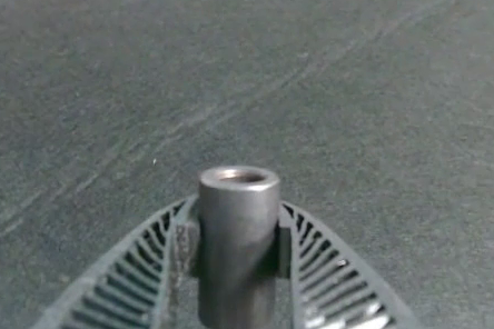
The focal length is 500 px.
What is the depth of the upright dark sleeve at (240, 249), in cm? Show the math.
Physical span ≈ 1.9 cm
Opposite edges: (198, 248), (278, 251)
Span in pixels = √((278 - 198)² + (251 - 248)²) = 80 px
Depth = focal length × physical span / span in pixels = 500 × 1.9 / 80 = 11.9 cm
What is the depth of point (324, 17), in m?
0.38
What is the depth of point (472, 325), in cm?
23.2
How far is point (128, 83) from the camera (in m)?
0.31
